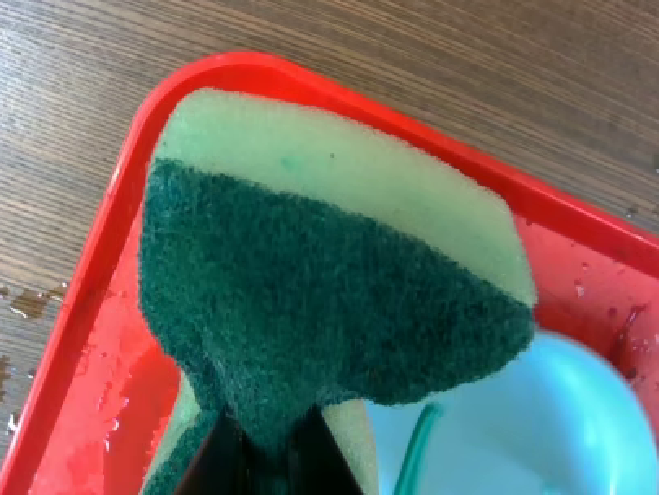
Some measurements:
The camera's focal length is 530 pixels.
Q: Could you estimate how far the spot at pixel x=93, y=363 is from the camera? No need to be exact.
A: 22 cm
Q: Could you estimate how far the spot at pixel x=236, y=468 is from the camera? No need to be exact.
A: 7 cm
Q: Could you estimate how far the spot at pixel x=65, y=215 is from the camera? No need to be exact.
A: 21 cm
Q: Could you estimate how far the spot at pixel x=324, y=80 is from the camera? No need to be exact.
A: 21 cm
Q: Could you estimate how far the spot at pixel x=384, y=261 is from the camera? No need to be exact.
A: 8 cm
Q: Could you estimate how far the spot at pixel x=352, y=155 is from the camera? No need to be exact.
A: 9 cm
